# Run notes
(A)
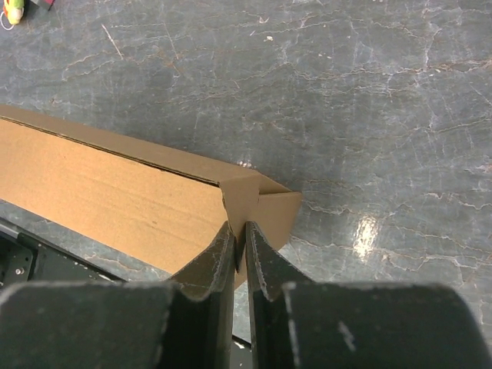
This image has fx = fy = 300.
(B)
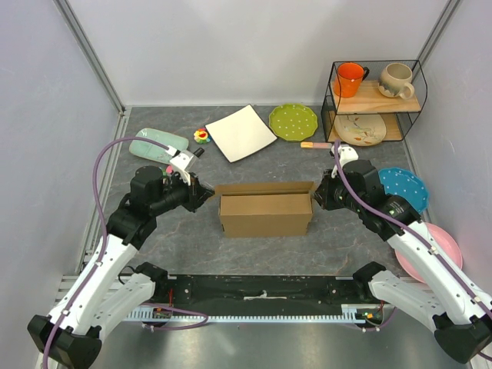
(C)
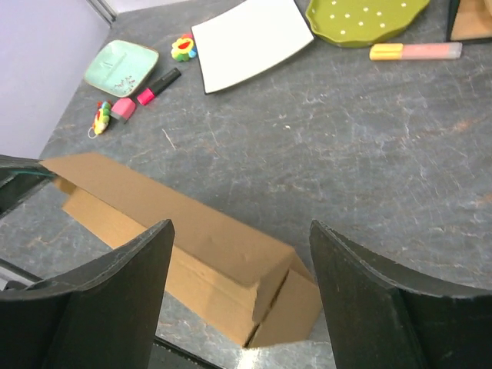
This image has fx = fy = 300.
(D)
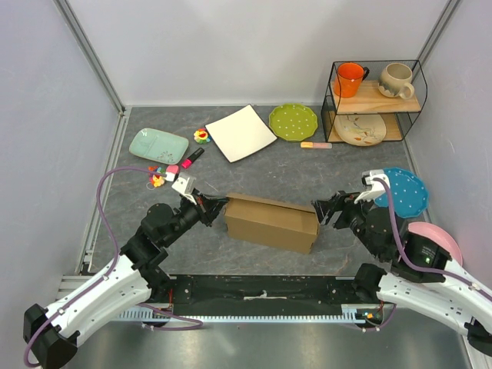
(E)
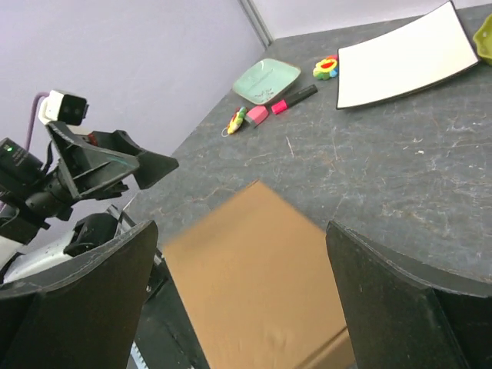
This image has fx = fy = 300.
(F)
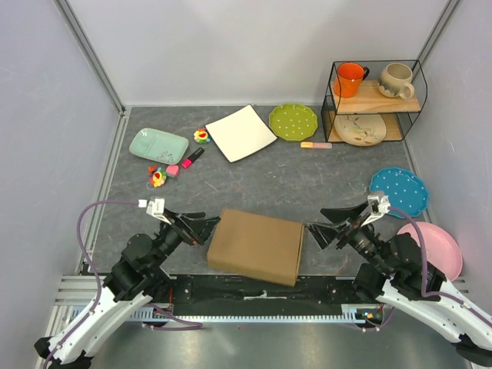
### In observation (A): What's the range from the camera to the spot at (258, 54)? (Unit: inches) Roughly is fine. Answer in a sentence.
The image puts the spot at (258, 54) at a depth of 14in.

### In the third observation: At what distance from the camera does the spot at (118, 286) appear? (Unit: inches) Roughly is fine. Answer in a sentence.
From where the picture was taken, the spot at (118, 286) is about 3in away.

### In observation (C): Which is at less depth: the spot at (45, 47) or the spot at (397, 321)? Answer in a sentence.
Out of the spot at (45, 47) and the spot at (397, 321), closest to the camera is the spot at (397, 321).

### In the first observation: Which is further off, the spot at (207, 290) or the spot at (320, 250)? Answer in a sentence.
From the camera's viewpoint, the farther of the spot at (207, 290) and the spot at (320, 250) is the spot at (320, 250).

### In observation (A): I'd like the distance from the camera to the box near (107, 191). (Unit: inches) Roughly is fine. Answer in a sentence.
Relative to the camera, the box near (107, 191) sits at a depth of 8in.

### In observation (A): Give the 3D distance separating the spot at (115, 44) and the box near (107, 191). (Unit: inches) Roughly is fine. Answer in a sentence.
The distance separating the spot at (115, 44) and the box near (107, 191) is roughly 13in.

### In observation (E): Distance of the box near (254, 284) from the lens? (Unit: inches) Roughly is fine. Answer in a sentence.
Measured from the camera, the box near (254, 284) is 13in away.

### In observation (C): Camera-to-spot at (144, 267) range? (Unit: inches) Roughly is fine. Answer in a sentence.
The distance between the lens and the spot at (144, 267) is 4in.

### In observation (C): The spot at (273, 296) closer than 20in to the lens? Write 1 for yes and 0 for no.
1

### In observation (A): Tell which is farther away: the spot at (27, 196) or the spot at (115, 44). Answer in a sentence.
Between the spot at (27, 196) and the spot at (115, 44), the more distant from the lens is the spot at (115, 44).

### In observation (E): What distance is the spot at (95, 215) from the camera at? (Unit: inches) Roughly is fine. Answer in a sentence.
The spot at (95, 215) lies at roughly 21in from the camera.

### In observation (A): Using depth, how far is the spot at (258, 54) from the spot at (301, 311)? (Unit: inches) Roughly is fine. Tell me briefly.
Straight-line distance, the spot at (258, 54) to the spot at (301, 311): 14in.

